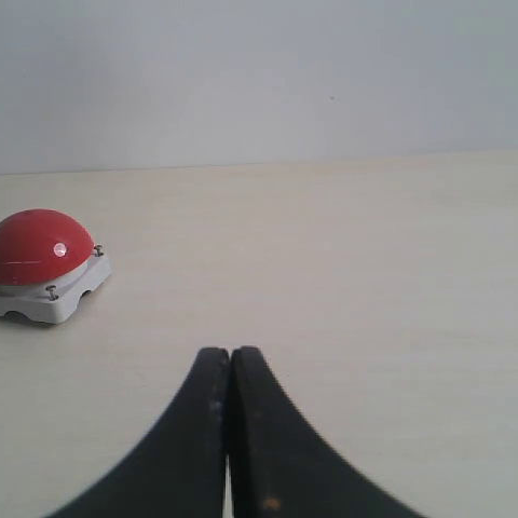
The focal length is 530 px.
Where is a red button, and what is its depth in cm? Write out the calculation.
Pixel: (35, 249)
Opposite edges: (36, 322), (52, 210)
Span in pixels = sqrt((52 - 36)^2 + (322 - 210)^2) = 113 px
True span ≈ 9.4 cm
Depth = focal length * true span / span in pixels = 530 * 9.4 / 113 = 44.1 cm
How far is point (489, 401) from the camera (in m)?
0.340
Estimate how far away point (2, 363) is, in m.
0.396
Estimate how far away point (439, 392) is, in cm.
34.9
